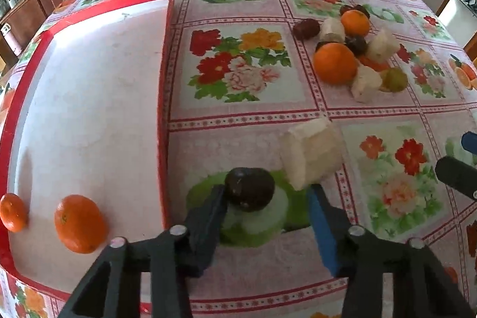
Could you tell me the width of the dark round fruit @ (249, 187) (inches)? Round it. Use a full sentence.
Side to side, the width of the dark round fruit @ (249, 187) is about 1 inch.
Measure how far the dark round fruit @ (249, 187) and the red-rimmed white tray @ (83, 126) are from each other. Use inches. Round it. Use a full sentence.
The vector from the dark round fruit @ (249, 187) to the red-rimmed white tray @ (83, 126) has a length of 6 inches.
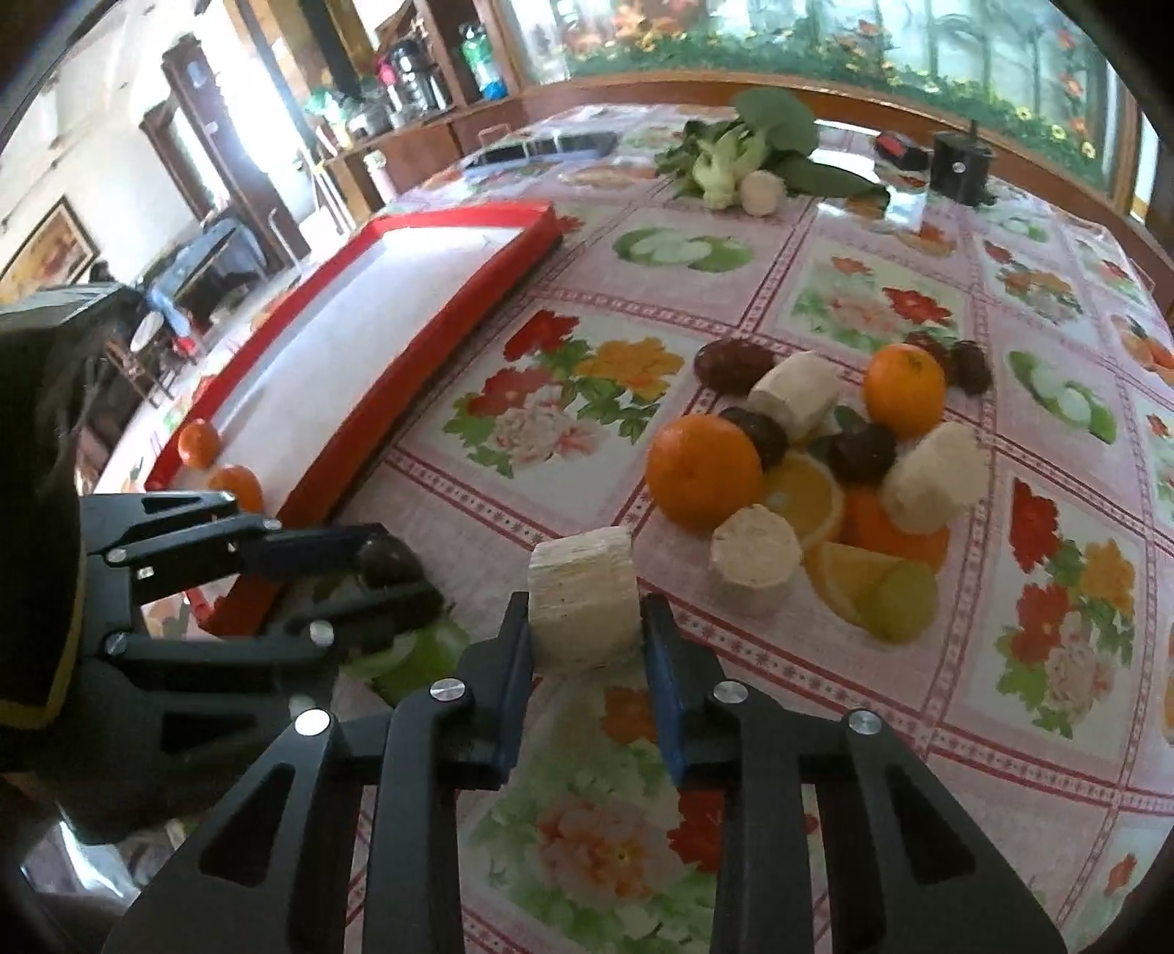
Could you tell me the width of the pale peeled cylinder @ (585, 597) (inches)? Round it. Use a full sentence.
Side to side, the width of the pale peeled cylinder @ (585, 597) is about 1 inch.
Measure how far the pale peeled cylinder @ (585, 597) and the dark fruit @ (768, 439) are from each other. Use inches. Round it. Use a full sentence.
The vector from the pale peeled cylinder @ (585, 597) to the dark fruit @ (768, 439) has a length of 3 inches.
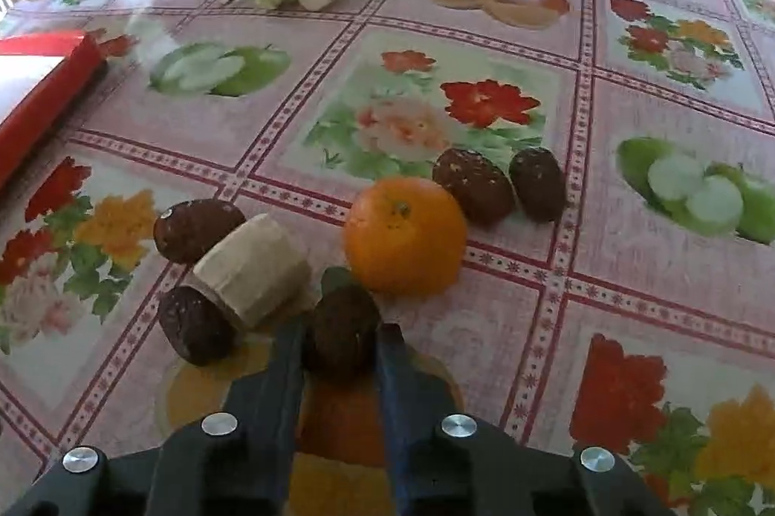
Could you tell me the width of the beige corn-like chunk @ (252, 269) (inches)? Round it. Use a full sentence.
Side to side, the width of the beige corn-like chunk @ (252, 269) is about 1 inch.
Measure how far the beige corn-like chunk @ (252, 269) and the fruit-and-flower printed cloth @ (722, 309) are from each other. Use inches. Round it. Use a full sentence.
The vector from the beige corn-like chunk @ (252, 269) to the fruit-and-flower printed cloth @ (722, 309) has a length of 6 inches.
